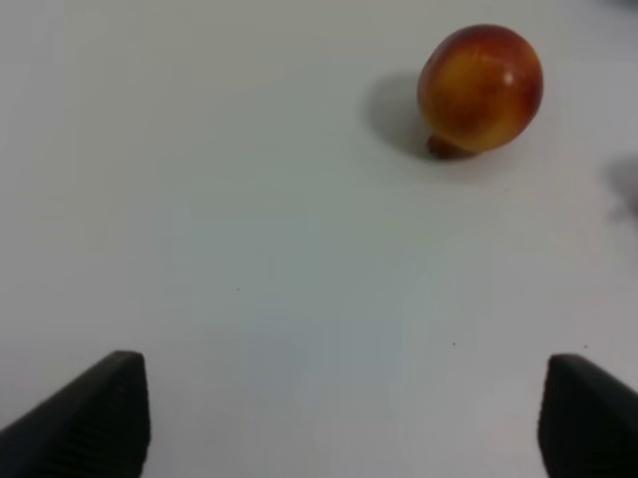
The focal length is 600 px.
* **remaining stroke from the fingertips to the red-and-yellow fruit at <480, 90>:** 263 millimetres
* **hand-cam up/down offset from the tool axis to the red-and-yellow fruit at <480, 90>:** up: 18 millimetres
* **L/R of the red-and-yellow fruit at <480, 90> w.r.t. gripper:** right
